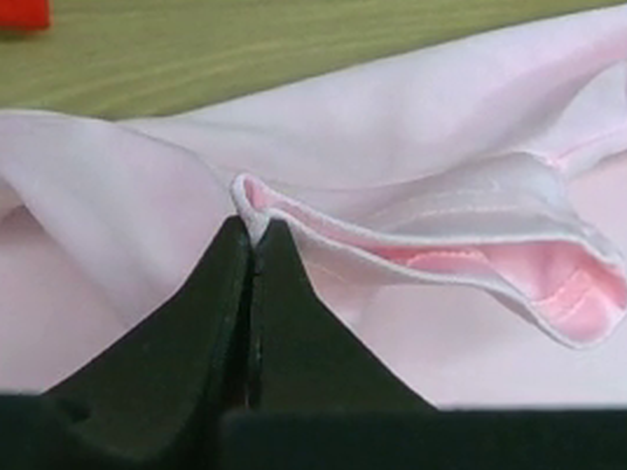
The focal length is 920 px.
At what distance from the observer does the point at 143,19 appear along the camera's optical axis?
299 mm

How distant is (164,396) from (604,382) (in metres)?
0.289

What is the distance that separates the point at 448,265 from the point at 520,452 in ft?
0.511

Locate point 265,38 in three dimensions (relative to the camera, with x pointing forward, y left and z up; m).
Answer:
(0.314, 0.017, 0.068)

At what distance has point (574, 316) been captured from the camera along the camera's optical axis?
0.219 metres

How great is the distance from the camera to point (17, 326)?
26.9cm

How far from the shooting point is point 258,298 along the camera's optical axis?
10.9cm

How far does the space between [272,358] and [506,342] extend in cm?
25.1

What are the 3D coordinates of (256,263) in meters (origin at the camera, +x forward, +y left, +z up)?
(0.125, 0.008, -0.004)

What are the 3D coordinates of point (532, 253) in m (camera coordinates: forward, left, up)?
(0.206, -0.048, -0.004)

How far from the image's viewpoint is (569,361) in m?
0.338

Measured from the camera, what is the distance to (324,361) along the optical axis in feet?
0.297

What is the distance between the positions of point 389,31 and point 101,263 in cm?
14.7

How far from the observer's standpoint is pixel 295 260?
0.410 ft

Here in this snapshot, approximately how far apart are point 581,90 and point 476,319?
0.323ft

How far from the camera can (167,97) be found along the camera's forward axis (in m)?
0.298

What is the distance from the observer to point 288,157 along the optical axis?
0.303 m

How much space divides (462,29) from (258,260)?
241mm
